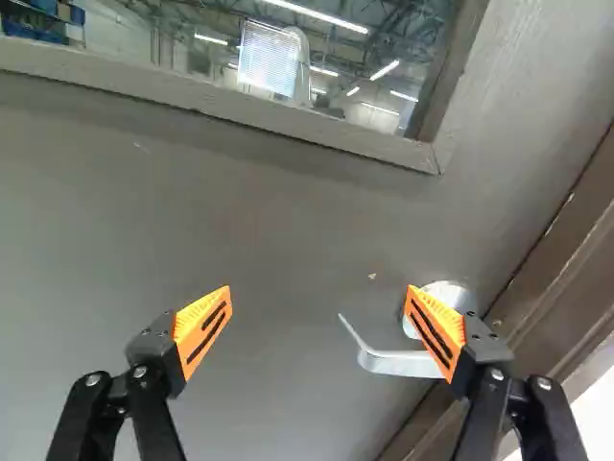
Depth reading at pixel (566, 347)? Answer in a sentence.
I'd estimate 19.7cm.
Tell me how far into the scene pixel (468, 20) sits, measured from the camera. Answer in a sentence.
Its depth is about 15.1cm.
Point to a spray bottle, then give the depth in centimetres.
I don't see the spray bottle anywhere in the frame.
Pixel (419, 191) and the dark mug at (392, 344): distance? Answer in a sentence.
I can't spot any dark mug.
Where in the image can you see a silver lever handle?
(395, 363)
